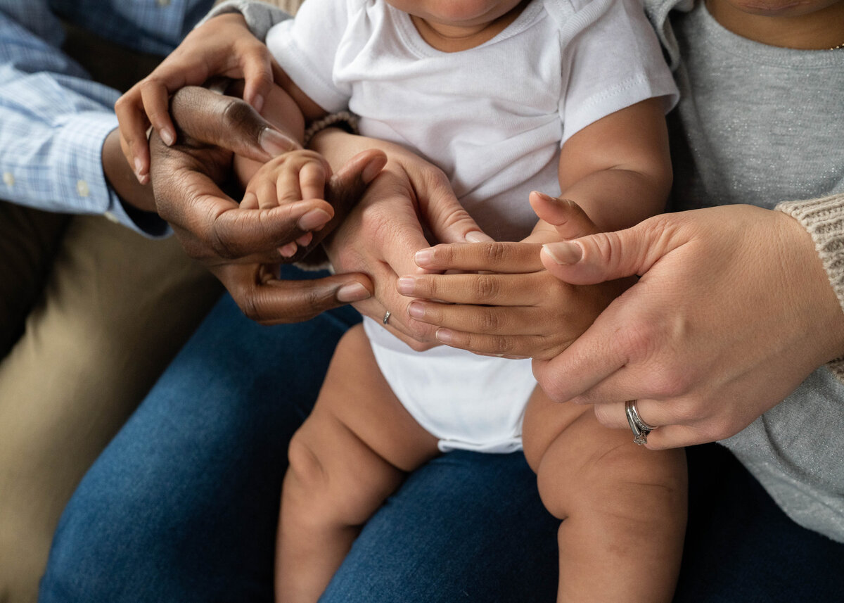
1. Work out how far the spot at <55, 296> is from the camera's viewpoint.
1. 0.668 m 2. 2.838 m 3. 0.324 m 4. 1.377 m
1.
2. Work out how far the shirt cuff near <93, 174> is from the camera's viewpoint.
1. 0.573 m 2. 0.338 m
1.
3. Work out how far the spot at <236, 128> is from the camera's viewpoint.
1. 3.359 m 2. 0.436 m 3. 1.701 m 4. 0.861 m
2.
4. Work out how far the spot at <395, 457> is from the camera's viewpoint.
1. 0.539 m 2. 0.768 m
1.
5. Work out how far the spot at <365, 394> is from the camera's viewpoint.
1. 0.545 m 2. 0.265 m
1.
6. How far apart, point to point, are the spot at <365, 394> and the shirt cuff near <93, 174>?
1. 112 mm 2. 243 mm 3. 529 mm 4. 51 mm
2.
